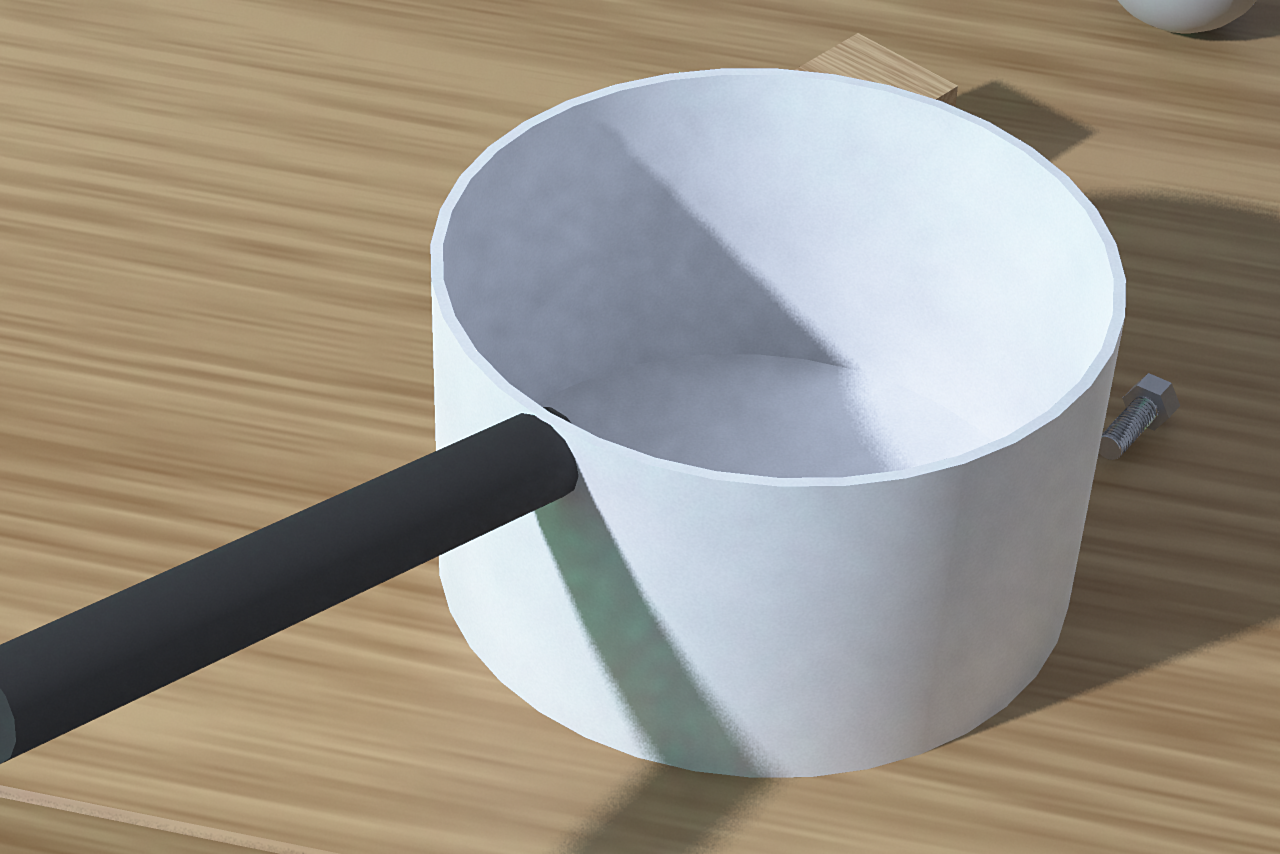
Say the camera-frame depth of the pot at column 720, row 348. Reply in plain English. It's 99.4 cm away.
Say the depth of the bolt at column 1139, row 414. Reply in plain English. It's 97.4 cm away.
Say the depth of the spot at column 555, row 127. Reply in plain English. It's 92.4 cm away.
